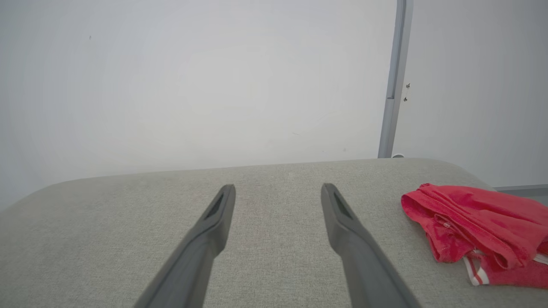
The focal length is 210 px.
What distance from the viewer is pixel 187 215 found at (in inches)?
13.56

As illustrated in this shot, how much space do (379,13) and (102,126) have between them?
81.9 cm

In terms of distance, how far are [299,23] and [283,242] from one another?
490 millimetres

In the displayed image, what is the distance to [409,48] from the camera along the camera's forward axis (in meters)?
0.530

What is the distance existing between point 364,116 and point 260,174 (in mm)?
367

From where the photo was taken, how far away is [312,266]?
0.807 ft

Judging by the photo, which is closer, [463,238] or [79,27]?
[463,238]

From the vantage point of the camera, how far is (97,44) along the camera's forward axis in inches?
20.47

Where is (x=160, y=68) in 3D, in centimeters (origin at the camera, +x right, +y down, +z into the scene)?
(-30.0, -22.4, 55.2)

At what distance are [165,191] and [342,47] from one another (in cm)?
53.5

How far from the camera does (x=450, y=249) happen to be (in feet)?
0.764

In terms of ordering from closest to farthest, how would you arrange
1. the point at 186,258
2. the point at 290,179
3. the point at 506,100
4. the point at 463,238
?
1. the point at 186,258
2. the point at 463,238
3. the point at 290,179
4. the point at 506,100

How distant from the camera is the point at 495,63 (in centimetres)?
53.6

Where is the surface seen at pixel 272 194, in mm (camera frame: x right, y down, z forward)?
(-2, 73, 371)

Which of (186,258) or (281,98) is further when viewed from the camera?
(281,98)

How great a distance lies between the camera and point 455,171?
414mm

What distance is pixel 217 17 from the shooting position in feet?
1.628
